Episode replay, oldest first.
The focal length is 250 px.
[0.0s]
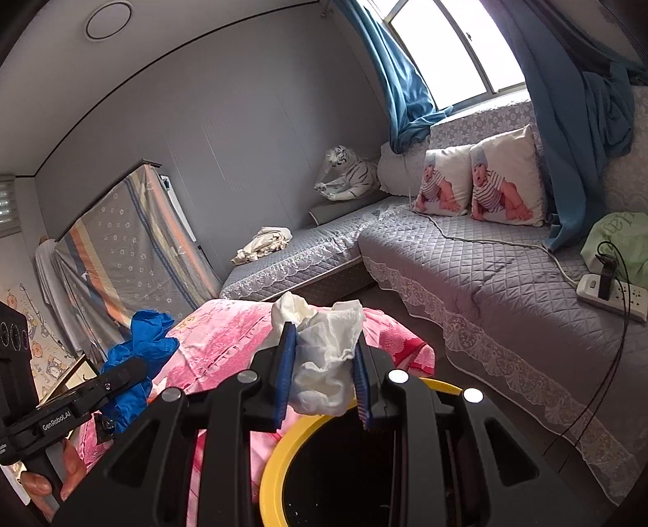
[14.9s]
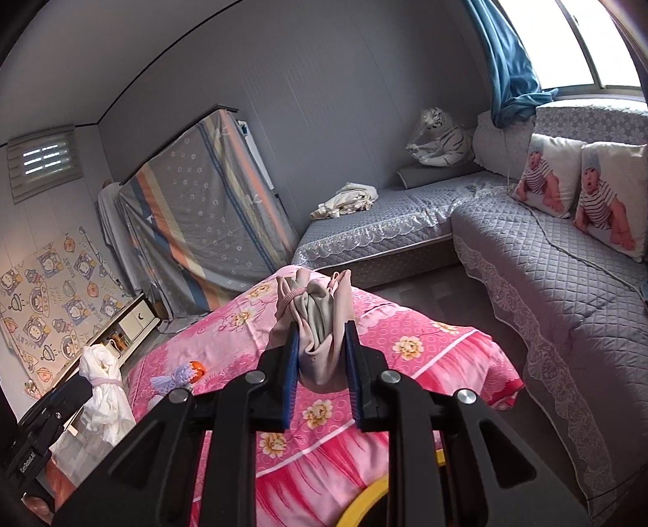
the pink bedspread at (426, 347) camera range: 36 cm
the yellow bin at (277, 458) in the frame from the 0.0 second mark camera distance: 25 cm
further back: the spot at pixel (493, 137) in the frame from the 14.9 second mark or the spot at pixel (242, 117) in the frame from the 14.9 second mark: the spot at pixel (242, 117) in the frame from the 14.9 second mark
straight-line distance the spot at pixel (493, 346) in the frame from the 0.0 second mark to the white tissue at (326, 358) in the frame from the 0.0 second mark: 61 cm
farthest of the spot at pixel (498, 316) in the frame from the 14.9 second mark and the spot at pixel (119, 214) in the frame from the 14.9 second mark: the spot at pixel (119, 214) in the frame from the 14.9 second mark
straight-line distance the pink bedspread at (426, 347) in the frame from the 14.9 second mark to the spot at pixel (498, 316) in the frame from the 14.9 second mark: 64 cm
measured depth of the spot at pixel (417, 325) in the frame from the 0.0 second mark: 103 cm
